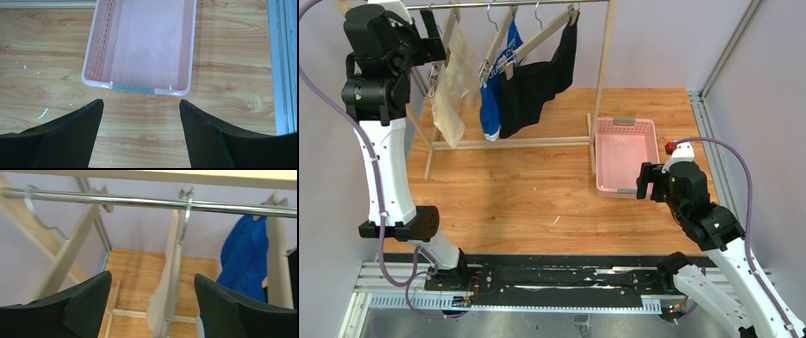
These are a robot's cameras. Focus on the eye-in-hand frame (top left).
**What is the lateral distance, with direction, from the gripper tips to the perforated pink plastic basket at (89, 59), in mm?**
111 millimeters to the left

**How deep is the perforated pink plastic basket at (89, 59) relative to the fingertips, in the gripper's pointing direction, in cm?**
15.1 centimeters

